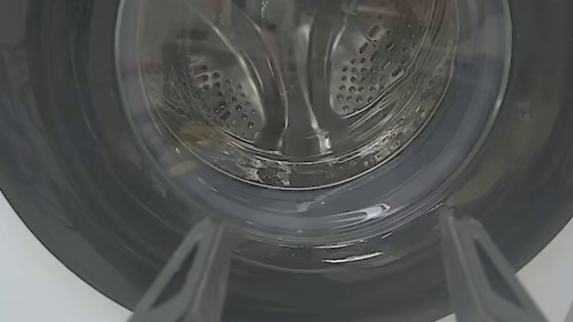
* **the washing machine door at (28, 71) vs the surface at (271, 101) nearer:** washing machine door at (28, 71)
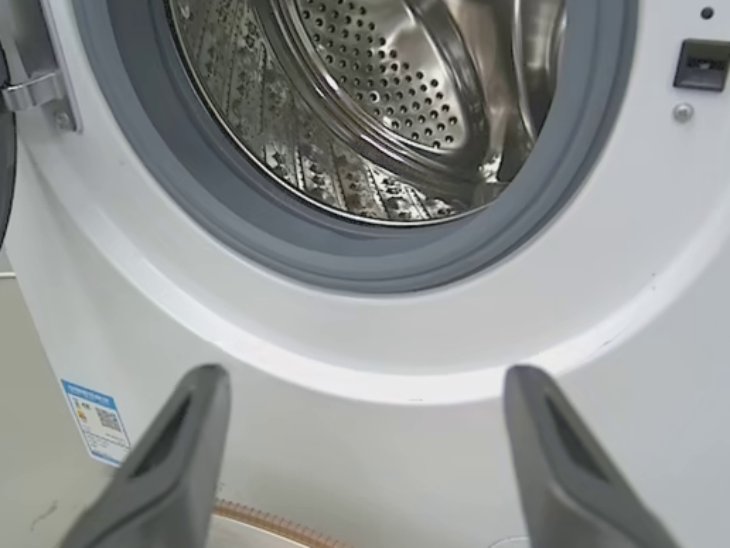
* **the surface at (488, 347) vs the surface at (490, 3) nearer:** surface at (488, 347)
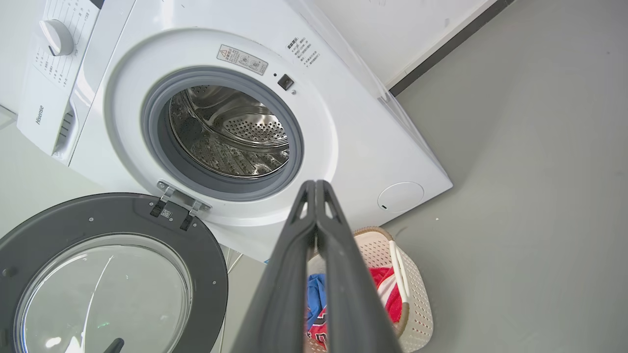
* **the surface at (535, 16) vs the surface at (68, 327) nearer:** surface at (68, 327)
